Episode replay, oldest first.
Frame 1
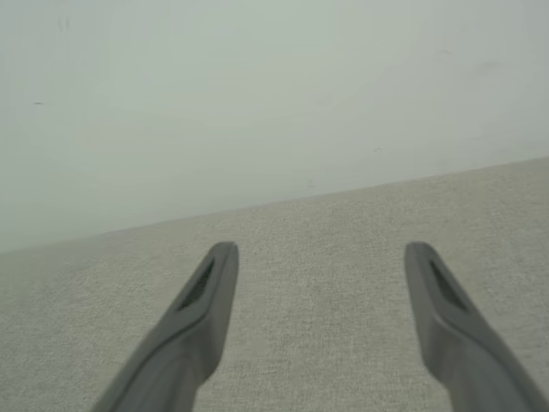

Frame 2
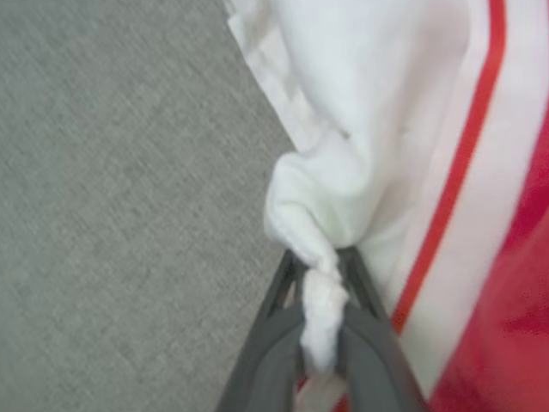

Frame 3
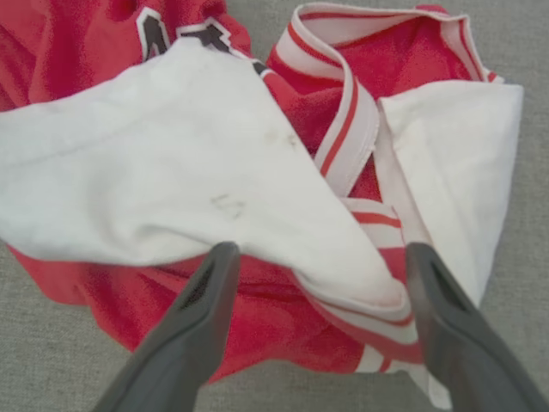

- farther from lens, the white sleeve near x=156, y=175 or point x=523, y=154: Point x=523, y=154
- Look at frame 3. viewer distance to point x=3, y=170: 13.7 cm
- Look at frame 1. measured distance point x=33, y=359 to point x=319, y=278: 24.6 cm
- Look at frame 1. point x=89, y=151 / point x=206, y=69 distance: 24.5 cm
